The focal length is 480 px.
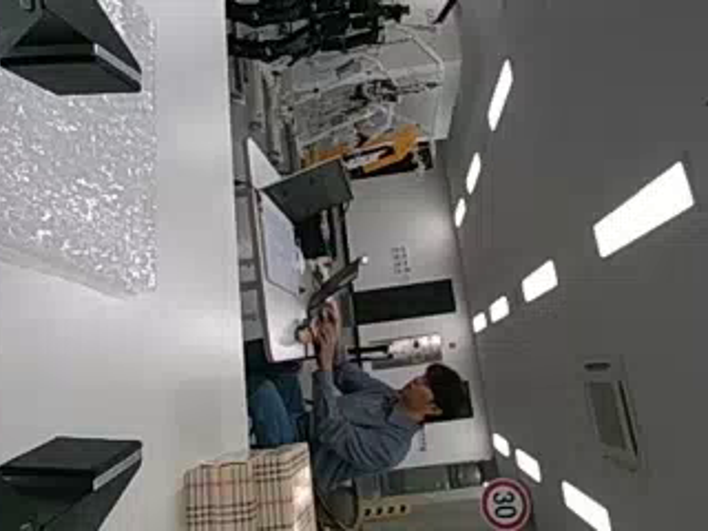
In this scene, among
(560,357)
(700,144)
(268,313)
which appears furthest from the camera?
(560,357)

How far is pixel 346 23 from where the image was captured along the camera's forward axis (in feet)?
10.687

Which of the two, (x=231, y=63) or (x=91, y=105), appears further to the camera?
(x=231, y=63)

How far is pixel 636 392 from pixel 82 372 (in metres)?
4.008

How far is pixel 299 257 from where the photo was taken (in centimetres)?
167.9

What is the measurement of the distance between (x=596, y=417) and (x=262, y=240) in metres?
4.115

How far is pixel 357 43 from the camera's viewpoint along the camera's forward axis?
11.302ft

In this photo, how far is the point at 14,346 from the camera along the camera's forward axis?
0.904 ft

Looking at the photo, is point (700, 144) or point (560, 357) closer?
point (700, 144)

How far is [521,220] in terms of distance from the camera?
5.916 metres

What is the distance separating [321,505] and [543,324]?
4323 millimetres

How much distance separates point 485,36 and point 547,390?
4.584 m

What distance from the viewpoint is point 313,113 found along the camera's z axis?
5.571m

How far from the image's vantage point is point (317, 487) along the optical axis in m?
1.876

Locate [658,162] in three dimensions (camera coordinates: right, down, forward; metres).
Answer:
(1.847, -0.625, 2.825)

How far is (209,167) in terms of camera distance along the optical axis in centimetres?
63.4

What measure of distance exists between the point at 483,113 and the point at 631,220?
13.636ft

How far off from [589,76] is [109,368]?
4.073m

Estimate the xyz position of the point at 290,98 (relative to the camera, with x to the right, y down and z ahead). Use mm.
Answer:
(-663, -1770, 5100)

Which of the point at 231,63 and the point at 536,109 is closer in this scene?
the point at 231,63

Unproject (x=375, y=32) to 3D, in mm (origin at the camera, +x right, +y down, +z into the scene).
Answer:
(149, -1637, 3342)

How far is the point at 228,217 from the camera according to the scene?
67.4cm

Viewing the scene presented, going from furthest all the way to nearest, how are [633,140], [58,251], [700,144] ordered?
[633,140] → [700,144] → [58,251]
